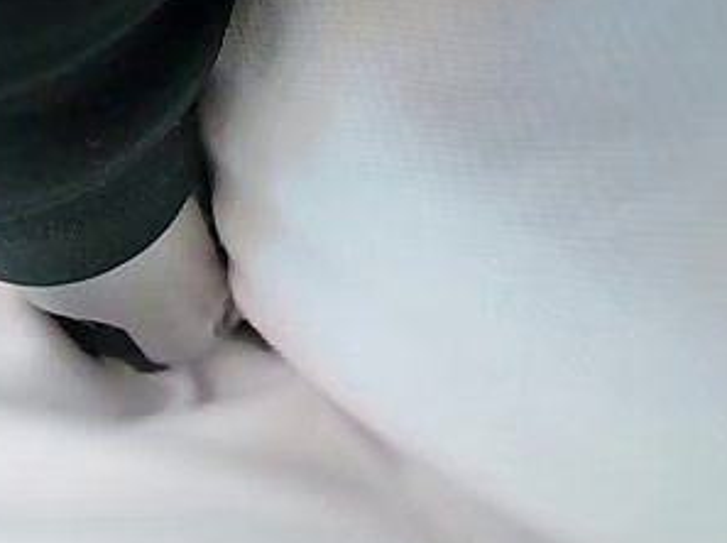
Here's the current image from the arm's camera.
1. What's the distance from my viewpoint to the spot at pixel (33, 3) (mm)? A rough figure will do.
57 millimeters
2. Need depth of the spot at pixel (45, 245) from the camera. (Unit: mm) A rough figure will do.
72 millimeters
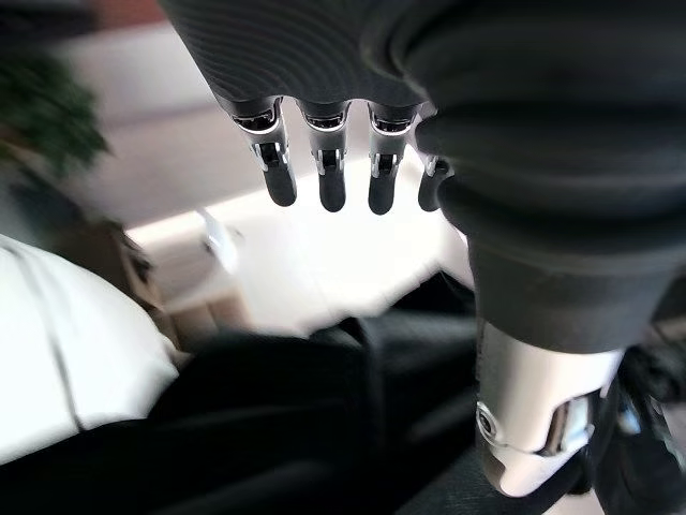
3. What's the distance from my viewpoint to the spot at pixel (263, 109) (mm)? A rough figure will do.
117 millimeters
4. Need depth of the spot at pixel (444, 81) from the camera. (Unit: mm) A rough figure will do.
55 millimeters
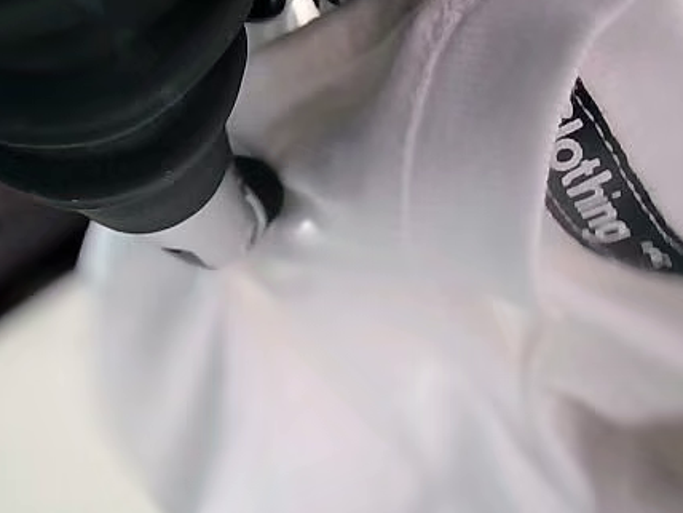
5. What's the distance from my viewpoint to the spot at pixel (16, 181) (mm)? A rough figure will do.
64 millimeters
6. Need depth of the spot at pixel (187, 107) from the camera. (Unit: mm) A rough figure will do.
66 millimeters
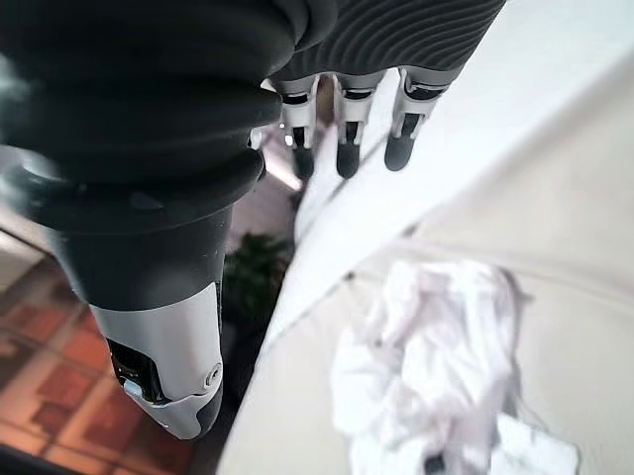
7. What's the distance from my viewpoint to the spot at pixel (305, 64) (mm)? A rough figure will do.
88 millimeters
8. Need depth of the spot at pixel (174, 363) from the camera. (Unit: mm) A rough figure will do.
79 millimeters
